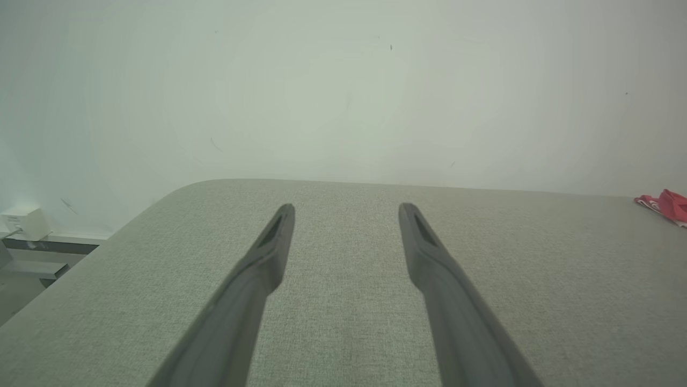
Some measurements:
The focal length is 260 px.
How much distance separates the camera from the surface at (227,140)?
[A] 33.8cm
[B] 117.5cm
[C] 63.1cm
C
I'm checking: the surface at (596,264) further than 16cm from the camera?
[A] No
[B] Yes
B
How far does the surface at (349,316) lie from the point of view of this shot?
[A] 23.5cm
[B] 38.4cm
A
which of the surface at (514,331) and the surface at (319,207) does the camera see from farther away
[A] the surface at (514,331)
[B] the surface at (319,207)
B
